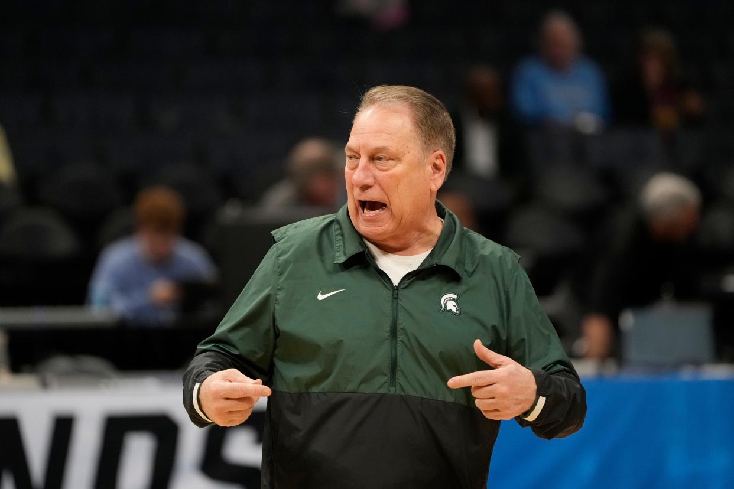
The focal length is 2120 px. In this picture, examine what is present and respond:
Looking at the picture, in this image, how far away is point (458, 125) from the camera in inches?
584

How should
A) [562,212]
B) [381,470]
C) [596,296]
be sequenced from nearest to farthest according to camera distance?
[381,470] → [596,296] → [562,212]

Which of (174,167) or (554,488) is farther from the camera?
(174,167)

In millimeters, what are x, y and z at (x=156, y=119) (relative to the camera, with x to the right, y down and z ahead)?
(-1716, -1018, 17297)

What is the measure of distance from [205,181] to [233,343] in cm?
1095

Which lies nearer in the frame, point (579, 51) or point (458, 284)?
point (458, 284)

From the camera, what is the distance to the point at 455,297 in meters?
4.87

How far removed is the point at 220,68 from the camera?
732 inches

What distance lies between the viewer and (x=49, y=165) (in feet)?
53.6

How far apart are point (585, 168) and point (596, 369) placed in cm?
681

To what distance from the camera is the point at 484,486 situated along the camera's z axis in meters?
5.05

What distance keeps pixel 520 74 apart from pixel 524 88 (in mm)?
140

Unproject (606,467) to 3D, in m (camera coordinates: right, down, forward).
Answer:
(0.93, 0.87, 8.25)

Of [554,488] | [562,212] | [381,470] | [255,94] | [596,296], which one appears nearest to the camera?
[381,470]

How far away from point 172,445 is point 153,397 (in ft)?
0.63

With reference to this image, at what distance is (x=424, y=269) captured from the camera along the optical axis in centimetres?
491

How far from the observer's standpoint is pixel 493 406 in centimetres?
448

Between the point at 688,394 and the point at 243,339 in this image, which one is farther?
the point at 688,394

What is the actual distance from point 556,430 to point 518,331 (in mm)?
249

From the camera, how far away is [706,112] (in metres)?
19.0

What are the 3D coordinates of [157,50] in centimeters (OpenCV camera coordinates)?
(-186, -172, 1884)

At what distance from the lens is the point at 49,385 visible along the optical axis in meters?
8.54

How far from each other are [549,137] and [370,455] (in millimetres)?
12493
